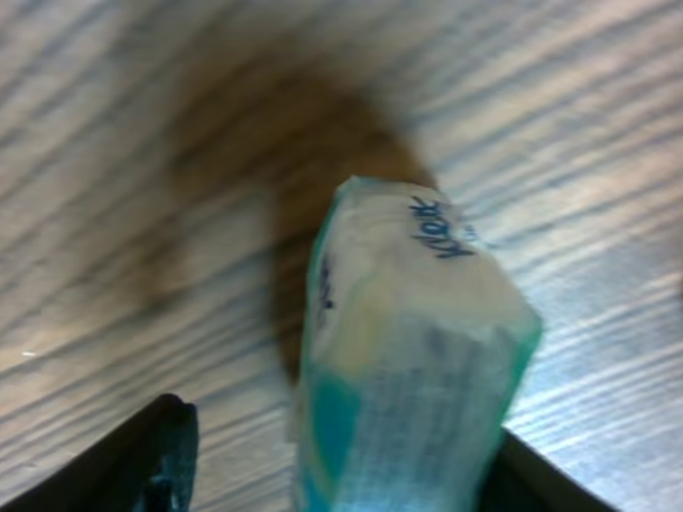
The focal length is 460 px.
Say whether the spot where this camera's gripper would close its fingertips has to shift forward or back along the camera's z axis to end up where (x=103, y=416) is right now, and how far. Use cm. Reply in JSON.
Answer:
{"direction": "forward", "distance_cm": 2.5}

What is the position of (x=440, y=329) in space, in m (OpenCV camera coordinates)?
(0.013, 0.010, 0.062)

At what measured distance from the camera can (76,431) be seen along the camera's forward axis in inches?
4.80

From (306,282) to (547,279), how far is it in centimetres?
5.8

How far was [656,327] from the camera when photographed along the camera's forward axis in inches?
4.89

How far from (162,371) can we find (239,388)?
0.020 meters

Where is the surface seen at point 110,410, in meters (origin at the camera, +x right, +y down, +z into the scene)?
(-0.062, 0.041, 0.120)

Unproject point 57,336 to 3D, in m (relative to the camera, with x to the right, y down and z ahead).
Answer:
(-0.070, 0.020, 0.109)

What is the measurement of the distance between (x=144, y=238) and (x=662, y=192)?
11.7 centimetres

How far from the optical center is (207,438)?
5.00 inches

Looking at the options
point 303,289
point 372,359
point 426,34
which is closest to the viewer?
point 372,359

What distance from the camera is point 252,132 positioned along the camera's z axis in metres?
0.093

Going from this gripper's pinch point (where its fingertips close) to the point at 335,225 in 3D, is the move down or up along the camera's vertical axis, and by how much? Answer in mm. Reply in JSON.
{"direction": "up", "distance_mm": 40}

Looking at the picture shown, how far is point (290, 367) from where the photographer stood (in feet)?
0.390

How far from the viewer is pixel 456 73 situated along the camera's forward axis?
92 millimetres

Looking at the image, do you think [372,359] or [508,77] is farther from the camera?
[508,77]

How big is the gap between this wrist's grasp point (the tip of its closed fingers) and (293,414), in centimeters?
3.3

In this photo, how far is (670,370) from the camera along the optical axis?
13.1 centimetres

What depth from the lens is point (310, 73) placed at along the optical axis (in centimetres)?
8.9

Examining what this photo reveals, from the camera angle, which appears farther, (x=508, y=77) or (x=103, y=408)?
(x=103, y=408)

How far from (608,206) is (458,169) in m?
0.037

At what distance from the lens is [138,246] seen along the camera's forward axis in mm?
101

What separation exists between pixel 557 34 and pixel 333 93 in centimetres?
4.4

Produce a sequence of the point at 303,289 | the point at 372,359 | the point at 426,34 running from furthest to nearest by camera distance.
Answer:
the point at 303,289
the point at 426,34
the point at 372,359

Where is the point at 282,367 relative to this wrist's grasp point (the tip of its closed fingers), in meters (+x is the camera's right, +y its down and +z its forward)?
(-0.009, -0.005, 0.024)

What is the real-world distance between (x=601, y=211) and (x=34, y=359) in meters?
0.141

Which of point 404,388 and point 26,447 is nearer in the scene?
point 404,388
